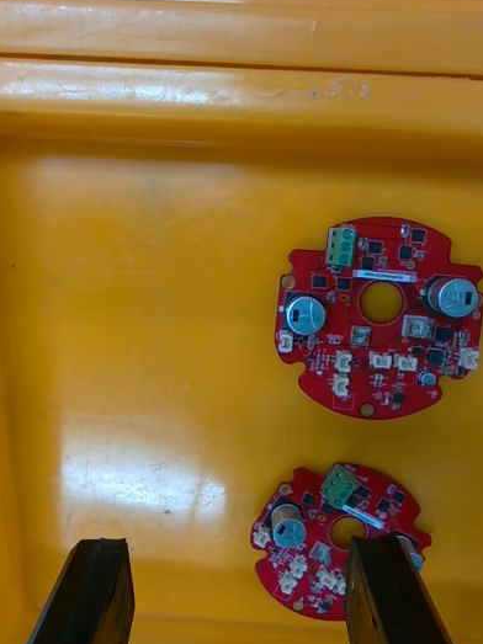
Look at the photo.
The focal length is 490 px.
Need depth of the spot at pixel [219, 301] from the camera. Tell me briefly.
Along the camera's viewing axis, the spot at pixel [219, 301] is 23 cm out.
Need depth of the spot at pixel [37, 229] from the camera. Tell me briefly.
Along the camera's viewing axis, the spot at pixel [37, 229] is 22 cm out.
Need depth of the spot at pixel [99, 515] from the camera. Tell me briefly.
Along the camera's viewing axis, the spot at pixel [99, 515] is 27 cm out.
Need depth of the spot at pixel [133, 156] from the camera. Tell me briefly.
Along the camera's viewing axis, the spot at pixel [133, 156] is 21 cm out.
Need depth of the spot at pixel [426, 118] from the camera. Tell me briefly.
Along the camera's viewing axis, the spot at pixel [426, 118] is 14 cm out.
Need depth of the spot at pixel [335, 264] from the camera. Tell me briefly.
Along the camera's viewing axis, the spot at pixel [335, 264] is 21 cm out.
